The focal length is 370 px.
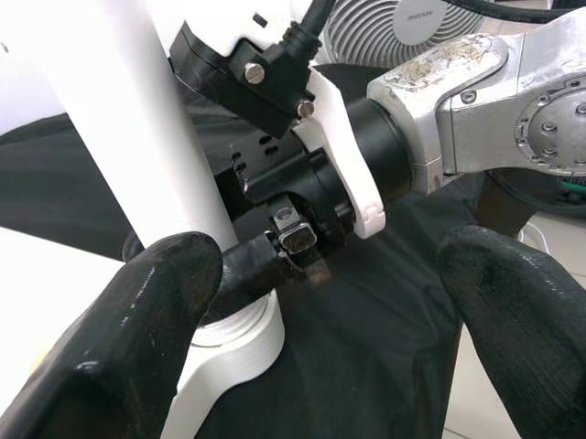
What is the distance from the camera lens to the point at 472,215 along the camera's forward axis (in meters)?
0.29

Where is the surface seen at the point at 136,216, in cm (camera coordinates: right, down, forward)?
(-6.1, 0.0, 14.4)

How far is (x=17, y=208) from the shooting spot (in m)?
0.36

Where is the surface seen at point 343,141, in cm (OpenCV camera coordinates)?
(1.7, -2.8, 13.7)

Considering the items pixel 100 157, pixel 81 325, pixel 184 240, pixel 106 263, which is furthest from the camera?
pixel 106 263

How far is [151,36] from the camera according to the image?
11.8 centimetres

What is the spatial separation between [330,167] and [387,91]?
3.9 cm

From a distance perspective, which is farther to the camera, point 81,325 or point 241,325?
point 241,325

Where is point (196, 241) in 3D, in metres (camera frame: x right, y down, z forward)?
(-0.024, 0.006, 0.091)

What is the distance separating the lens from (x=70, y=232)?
317mm

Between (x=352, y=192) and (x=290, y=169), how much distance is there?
25 mm

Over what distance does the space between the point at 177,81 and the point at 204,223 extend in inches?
2.08

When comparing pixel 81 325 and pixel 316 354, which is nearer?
pixel 81 325

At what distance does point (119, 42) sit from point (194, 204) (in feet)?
0.19

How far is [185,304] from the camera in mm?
80

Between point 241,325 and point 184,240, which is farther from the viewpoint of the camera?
point 241,325

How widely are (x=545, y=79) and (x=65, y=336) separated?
0.16m

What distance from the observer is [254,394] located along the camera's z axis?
7.87 inches

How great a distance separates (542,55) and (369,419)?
170 mm

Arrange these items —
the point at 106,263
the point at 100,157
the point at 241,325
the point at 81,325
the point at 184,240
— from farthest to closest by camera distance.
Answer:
the point at 106,263 > the point at 241,325 > the point at 100,157 > the point at 184,240 > the point at 81,325

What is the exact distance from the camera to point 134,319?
62 mm

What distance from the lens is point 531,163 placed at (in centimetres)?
14.7

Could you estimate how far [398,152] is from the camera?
148 mm
